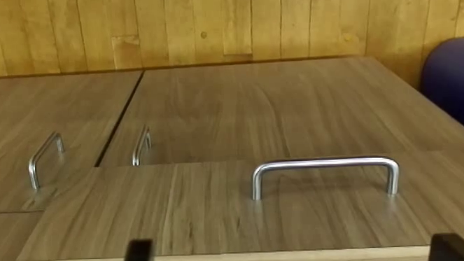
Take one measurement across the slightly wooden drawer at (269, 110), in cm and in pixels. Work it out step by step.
Real span ≈ 43.1 cm
Edges: (122, 120), (430, 101)
Span in the image = √((430 − 122)² + (120 − 101)²) = 309 px
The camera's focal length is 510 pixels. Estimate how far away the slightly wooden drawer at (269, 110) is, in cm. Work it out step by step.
Distance = focal length × real span ÷ span in the image = 510 × 43.1 ÷ 309 = 71.1 cm
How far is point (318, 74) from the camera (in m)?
0.87
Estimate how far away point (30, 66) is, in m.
1.07
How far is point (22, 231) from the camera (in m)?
0.46
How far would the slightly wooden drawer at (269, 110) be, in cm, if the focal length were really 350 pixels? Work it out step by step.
Distance = focal length × real span ÷ span in the image = 350 × 43.1 ÷ 309 = 48.8 cm
